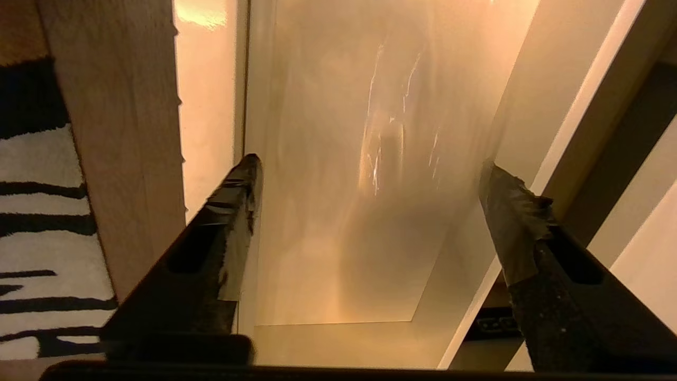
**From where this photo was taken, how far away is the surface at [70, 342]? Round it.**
It's 68 centimetres away.

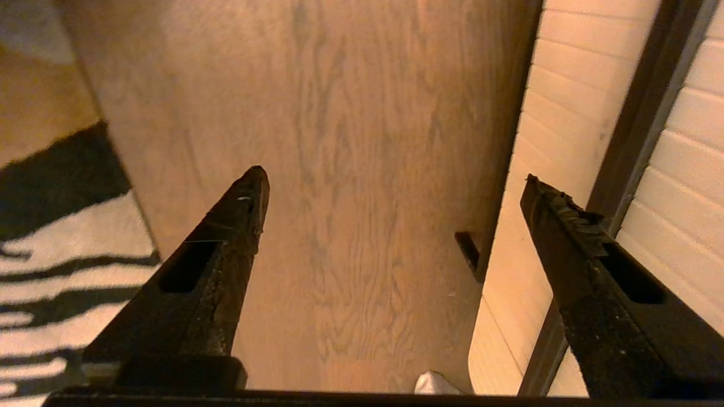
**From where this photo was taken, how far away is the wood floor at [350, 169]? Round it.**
It's 49 centimetres away.

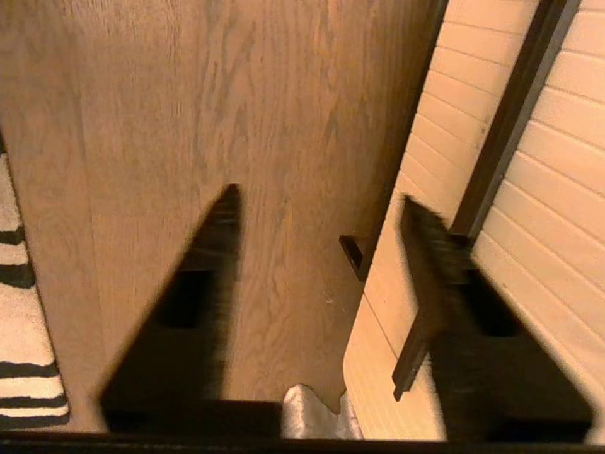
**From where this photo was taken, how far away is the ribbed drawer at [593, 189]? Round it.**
It's 23 centimetres away.

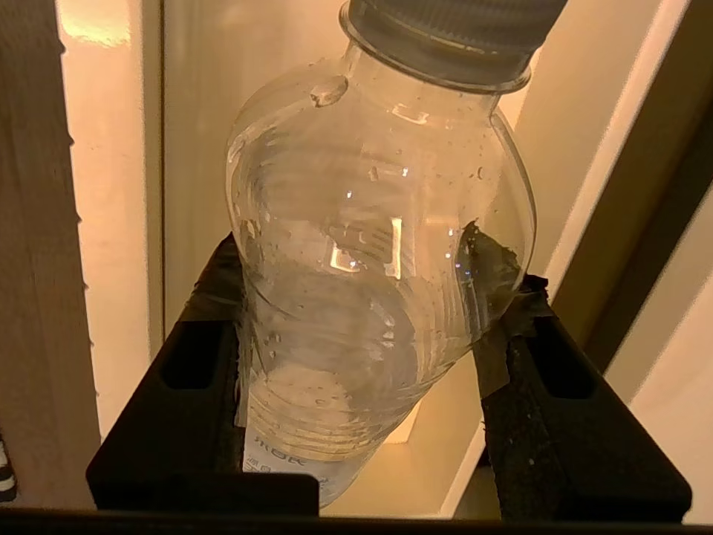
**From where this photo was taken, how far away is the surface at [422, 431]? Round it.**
It's 36 centimetres away.

